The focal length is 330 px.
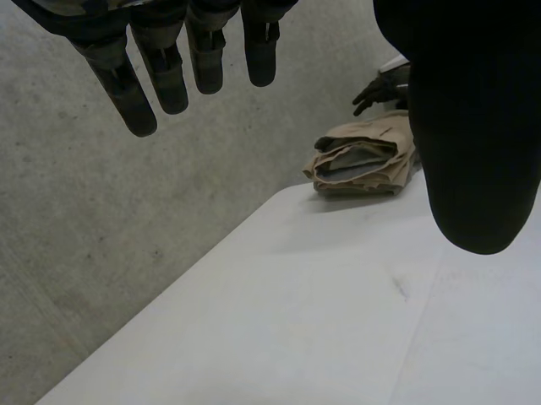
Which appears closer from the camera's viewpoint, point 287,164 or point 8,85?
point 8,85

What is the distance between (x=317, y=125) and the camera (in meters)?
1.213

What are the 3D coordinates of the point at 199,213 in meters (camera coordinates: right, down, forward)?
(-0.177, 0.019, 0.812)

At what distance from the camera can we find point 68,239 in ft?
1.981

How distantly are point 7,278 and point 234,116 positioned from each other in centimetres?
62.9

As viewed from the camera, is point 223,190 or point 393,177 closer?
point 393,177

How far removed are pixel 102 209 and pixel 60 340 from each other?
0.244 m

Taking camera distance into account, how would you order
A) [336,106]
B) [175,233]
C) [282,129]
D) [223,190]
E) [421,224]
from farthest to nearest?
[336,106]
[282,129]
[223,190]
[175,233]
[421,224]

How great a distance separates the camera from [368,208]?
62.6cm

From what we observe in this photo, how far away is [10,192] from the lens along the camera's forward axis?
0.549 meters

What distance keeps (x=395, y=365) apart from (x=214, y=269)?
0.458m

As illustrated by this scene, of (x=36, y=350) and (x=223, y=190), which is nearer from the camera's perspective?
(x=36, y=350)

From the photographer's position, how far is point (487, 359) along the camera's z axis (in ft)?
0.915

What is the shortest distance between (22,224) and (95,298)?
0.184 m

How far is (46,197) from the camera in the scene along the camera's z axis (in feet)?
1.917

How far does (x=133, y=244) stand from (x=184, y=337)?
0.265m

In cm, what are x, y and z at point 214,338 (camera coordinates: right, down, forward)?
(-8.2, 19.1, 47.3)

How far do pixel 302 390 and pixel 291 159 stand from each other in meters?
0.828

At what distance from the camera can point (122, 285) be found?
0.664 metres

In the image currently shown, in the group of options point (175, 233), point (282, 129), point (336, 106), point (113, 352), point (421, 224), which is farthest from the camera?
point (336, 106)

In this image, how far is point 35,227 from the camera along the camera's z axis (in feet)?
1.867

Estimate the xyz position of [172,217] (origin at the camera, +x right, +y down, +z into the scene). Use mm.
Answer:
(-225, 27, 759)

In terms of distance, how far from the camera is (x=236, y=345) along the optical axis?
17.24 inches
